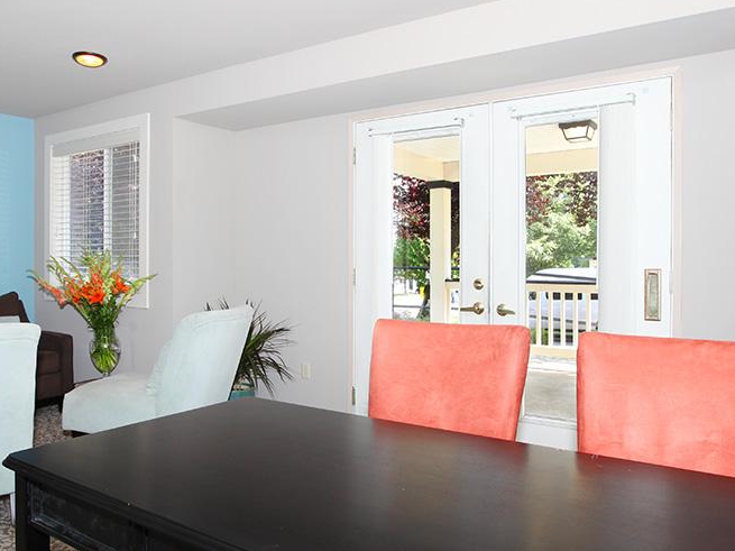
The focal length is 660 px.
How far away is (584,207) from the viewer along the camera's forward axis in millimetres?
3643

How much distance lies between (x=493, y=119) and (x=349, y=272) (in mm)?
1342

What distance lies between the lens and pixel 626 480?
50.9 inches

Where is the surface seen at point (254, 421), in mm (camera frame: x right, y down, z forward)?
(-297, 378, 1704)

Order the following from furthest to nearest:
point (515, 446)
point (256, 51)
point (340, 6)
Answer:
point (256, 51) > point (340, 6) > point (515, 446)

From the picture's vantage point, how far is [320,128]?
4584mm

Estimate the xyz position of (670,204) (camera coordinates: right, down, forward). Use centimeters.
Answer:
(150, -35, 341)

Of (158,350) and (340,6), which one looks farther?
(158,350)

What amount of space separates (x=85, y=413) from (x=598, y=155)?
3.01 m

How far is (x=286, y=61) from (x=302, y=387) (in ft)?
7.27

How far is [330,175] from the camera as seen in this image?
179 inches

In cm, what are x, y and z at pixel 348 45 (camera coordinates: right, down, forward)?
(-11, -127, 366)

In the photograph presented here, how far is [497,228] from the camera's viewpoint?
12.8 feet

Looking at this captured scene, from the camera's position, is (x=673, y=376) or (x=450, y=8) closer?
(x=673, y=376)

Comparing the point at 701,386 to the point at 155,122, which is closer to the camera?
the point at 701,386

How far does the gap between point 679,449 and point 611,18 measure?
2.01m

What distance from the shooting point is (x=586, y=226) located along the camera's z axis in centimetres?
364

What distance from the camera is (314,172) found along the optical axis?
4.62 metres

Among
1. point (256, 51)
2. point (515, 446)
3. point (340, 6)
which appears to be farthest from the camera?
point (256, 51)

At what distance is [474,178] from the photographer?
3982mm

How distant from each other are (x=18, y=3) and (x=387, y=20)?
5.93 feet

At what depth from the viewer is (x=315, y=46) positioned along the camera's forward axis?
377cm

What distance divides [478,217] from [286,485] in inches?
117
